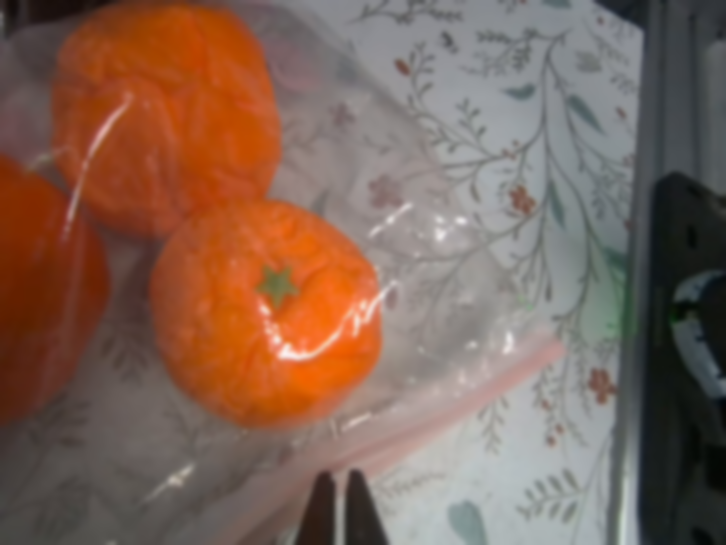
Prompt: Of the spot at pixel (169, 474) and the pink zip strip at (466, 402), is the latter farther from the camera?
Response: Yes.

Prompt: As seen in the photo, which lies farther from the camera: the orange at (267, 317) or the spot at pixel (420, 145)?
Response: spot at pixel (420, 145)

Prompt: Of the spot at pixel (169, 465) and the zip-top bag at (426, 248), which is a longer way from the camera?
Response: zip-top bag at (426, 248)

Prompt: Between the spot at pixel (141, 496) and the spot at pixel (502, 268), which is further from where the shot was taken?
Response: spot at pixel (502, 268)

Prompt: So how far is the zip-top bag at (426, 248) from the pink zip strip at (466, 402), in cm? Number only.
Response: 6.5

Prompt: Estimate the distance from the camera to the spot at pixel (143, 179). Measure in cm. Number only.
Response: 9.6

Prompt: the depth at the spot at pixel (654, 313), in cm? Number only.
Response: 20.0

